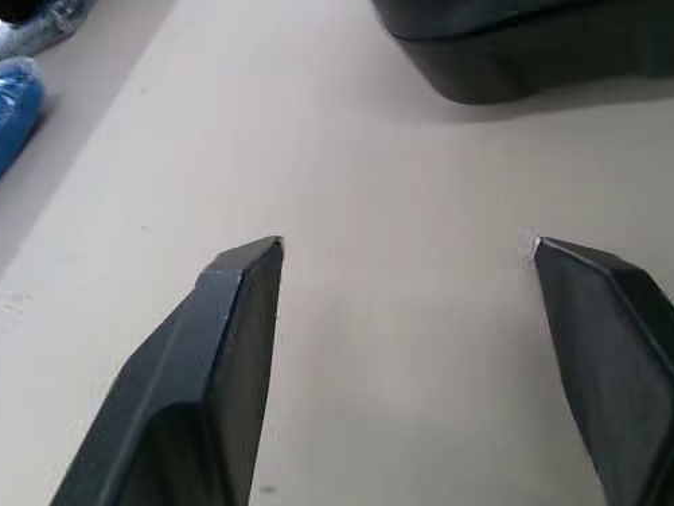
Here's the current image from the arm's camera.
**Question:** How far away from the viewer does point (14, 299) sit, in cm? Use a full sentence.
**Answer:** The z-distance from the camera to point (14, 299) is 22.5 centimeters.

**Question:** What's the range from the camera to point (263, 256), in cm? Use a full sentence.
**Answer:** From the lens, point (263, 256) is about 9.0 centimeters away.

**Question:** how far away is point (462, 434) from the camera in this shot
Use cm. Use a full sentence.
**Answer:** The camera's distance to point (462, 434) comes out to 9.1 centimeters.

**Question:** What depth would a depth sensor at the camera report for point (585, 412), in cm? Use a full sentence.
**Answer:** The distance between the lens and point (585, 412) is 8.0 centimeters.

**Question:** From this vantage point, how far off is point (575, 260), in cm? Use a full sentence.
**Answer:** The camera's distance to point (575, 260) comes out to 8.7 centimeters.

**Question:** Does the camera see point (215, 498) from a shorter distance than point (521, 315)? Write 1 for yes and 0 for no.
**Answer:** 1

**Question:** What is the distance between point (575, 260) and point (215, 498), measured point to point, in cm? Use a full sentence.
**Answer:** The actual distance between point (575, 260) and point (215, 498) is close to 6.6 centimeters.

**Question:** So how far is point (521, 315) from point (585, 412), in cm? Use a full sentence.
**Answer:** Point (585, 412) lies at a distance from point (521, 315) of about 2.1 centimeters.

